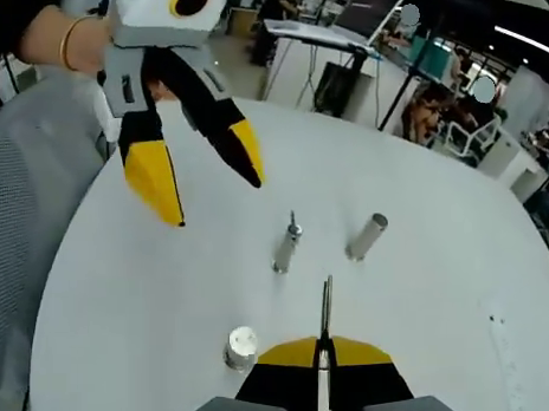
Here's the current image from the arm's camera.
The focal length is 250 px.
Q1. What distance separates the plain pins at pixel (239, 347) from the camera (centimetres)?
A1. Approximately 13.4cm

Q2. From the camera's point of view, is the spot at pixel (166, 409) more than 9cm away? Reply YES or NO.
A2. YES

Q3. What's the distance from my viewpoint to the spot at pixel (266, 340) (centimetres)?
A3. Approximately 19.7cm

Q4. Report the depth value at the spot at pixel (476, 395). Use centimetres.
A4. Approximately 16.0cm

Q5. Tell me how far into the scene the spot at pixel (200, 201) sits, measured from the camera. Use centimetres.
A5. Approximately 29.4cm

Q6. In this picture, how far from the camera is the spot at pixel (425, 112) (centimetres)?
A6. Approximately 173.2cm

Q7. Say how far the spot at pixel (200, 201) is from the plain pins at pixel (239, 347). Use centimetres.
A7. Approximately 19.6cm

Q8. Tell me the distance from the viewpoint to the spot at pixel (173, 311). Use centimetres.
A8. Approximately 19.8cm

